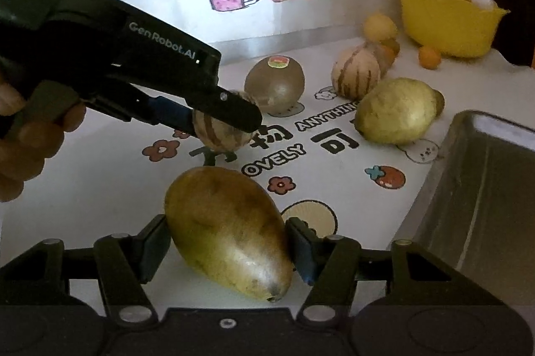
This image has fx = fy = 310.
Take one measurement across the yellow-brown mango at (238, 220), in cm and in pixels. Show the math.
Real size ~ 4.4 cm
Edge pixels: (206, 276), (259, 185)
Apparent size = sqrt((259 - 206)**2 + (276 - 185)**2) = 105 px
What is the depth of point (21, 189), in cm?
14.0
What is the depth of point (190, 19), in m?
0.351
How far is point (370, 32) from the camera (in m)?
0.438
